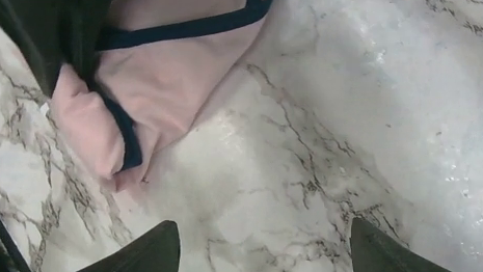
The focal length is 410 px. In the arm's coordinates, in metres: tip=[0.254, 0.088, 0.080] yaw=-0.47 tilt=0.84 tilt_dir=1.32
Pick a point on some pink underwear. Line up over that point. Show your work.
Pink underwear: pixel (186, 20)
Where the gripper would land: (298, 205)
Error right in the picture ≈ -0.059 m
Error up in the picture ≈ 0.099 m
Picture right, in the arm's axes = (cos(yaw), sin(yaw)) = (cos(-0.47), sin(-0.47)) = (0.892, -0.453)
Picture up, in the arm's axes = (-sin(yaw), cos(yaw)) = (0.453, 0.892)
Move = error right × picture right + error up × picture up = -0.059 × (0.892, -0.453) + 0.099 × (0.453, 0.892) = (-0.008, 0.115) m
Target = tip + move = (0.254, 0.088) + (-0.008, 0.115) = (0.246, 0.203) m
Distance to move = √((-0.008)² + 0.115²) = 0.115 m
Lined up before the move (within 0.02 m)? 0.115 ≥ 0.02, so no
